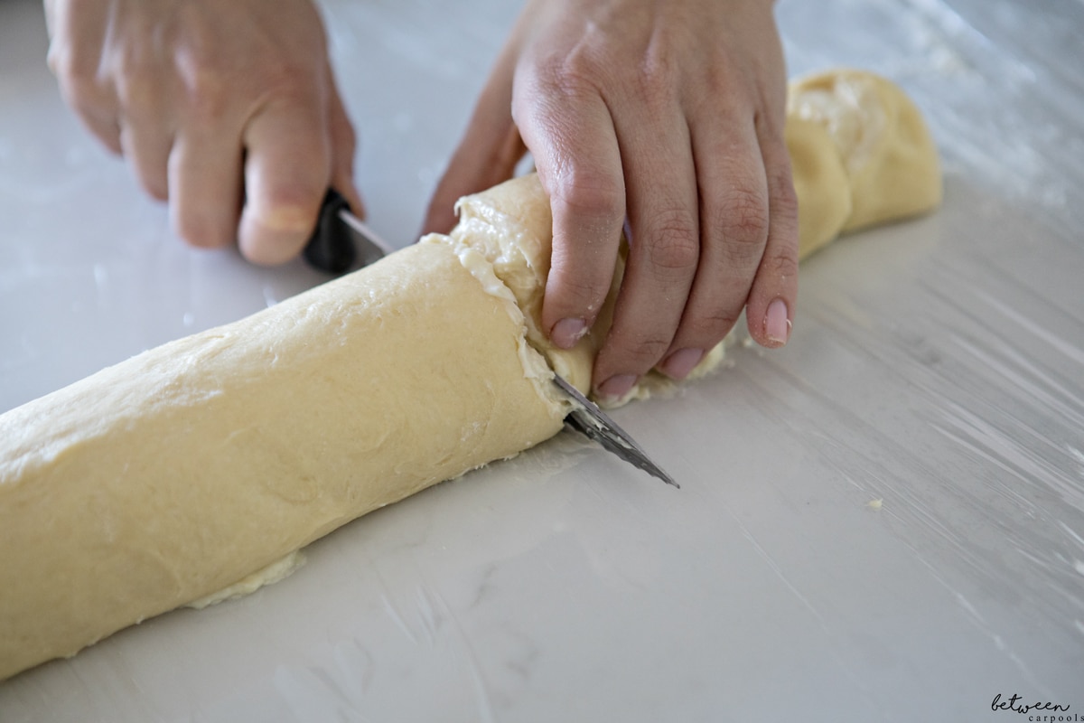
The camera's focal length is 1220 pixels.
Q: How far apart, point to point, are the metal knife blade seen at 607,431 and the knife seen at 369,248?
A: Approx. 3.4 in.
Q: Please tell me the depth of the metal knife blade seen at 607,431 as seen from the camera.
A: Approx. 11.5 in.
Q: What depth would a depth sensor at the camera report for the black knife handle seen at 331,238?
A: Approx. 13.2 in.
